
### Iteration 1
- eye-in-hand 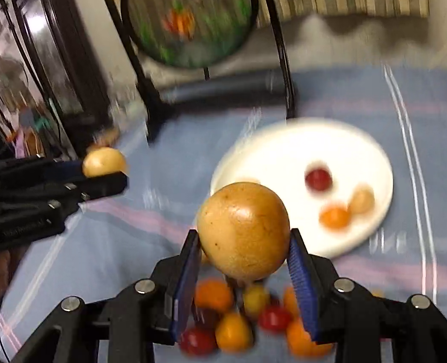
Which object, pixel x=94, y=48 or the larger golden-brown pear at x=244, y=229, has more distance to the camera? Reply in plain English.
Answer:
Of pixel x=94, y=48 and the larger golden-brown pear at x=244, y=229, the more distant from the viewpoint is pixel x=94, y=48.
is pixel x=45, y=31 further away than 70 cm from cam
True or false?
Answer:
True.
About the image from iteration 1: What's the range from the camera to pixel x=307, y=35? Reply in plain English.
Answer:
Looking through the camera, pixel x=307, y=35 is about 96.1 cm away.

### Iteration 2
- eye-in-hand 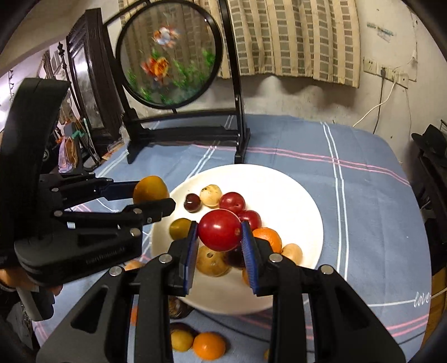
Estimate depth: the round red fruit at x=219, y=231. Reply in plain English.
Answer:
The camera sees the round red fruit at x=219, y=231 at a depth of 10.4 cm.
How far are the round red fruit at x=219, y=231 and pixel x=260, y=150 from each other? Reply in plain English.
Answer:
The Euclidean distance from the round red fruit at x=219, y=231 to pixel x=260, y=150 measures 32.8 cm.

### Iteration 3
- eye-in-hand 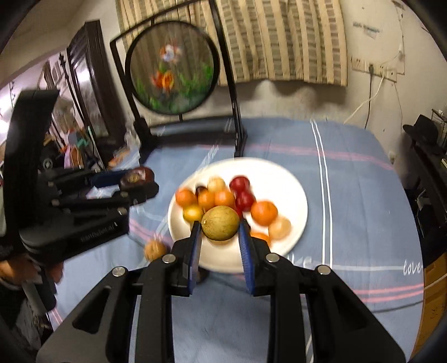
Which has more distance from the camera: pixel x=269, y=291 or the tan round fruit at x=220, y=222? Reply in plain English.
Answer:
Of the tan round fruit at x=220, y=222 and pixel x=269, y=291, the more distant from the viewpoint is the tan round fruit at x=220, y=222.
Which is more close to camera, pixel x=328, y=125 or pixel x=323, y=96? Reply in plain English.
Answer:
Comparing how far pixel x=328, y=125 and pixel x=323, y=96 are from the camera, the nearer is pixel x=328, y=125.

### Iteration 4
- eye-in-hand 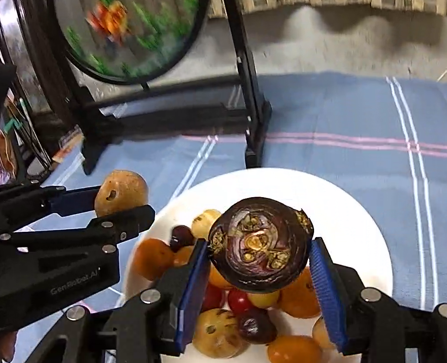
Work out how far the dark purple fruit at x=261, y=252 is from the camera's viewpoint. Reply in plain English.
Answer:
The range from the camera to the dark purple fruit at x=261, y=252 is 10.4 cm.
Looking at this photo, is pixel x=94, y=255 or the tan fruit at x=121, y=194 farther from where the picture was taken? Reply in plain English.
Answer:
Between pixel x=94, y=255 and the tan fruit at x=121, y=194, the one lying at greater depth is the tan fruit at x=121, y=194.
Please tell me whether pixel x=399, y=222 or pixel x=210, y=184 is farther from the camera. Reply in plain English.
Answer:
Of pixel x=399, y=222 and pixel x=210, y=184, the one farther from the camera is pixel x=210, y=184.
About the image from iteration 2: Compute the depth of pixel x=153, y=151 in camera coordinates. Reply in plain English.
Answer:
Relative to the camera, pixel x=153, y=151 sits at a depth of 49.0 cm.
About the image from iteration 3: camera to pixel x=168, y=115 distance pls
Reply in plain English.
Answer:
The distance from the camera to pixel x=168, y=115 comes out to 48.9 cm.
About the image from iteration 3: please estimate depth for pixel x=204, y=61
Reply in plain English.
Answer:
Pixel x=204, y=61 is at a depth of 35.0 cm.
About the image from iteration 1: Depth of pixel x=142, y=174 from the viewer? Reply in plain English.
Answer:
From the lens, pixel x=142, y=174 is about 52.9 cm away.
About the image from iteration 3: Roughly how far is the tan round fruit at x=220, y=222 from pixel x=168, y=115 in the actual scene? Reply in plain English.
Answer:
The real-world distance between the tan round fruit at x=220, y=222 and pixel x=168, y=115 is approximately 47.5 cm.
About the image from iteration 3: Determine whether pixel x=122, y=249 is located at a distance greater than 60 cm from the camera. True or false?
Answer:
False.
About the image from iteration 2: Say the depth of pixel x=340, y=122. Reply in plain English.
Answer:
The distance from the camera to pixel x=340, y=122 is 79.9 cm.
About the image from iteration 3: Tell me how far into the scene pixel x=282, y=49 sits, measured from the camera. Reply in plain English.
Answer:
Relative to the camera, pixel x=282, y=49 sits at a depth of 63.8 cm.
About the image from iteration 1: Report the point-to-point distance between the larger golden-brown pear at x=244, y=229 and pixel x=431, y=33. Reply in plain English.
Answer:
Going straight from the larger golden-brown pear at x=244, y=229 to pixel x=431, y=33 covers 117.7 cm.
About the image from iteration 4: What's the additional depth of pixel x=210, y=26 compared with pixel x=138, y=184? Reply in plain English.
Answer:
The distance from the camera to pixel x=210, y=26 minus the distance to pixel x=138, y=184 comes out to 73.2 cm.
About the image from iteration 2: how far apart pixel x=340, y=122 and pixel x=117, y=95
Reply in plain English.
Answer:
Measured in 3D, the distance from pixel x=340, y=122 to pixel x=117, y=95 is 178.7 cm.
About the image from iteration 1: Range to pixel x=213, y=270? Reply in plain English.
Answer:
From the lens, pixel x=213, y=270 is about 32.8 cm away.
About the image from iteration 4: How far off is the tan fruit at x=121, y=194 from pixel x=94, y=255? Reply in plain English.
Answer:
Going straight from pixel x=94, y=255 to the tan fruit at x=121, y=194 covers 7.8 cm.
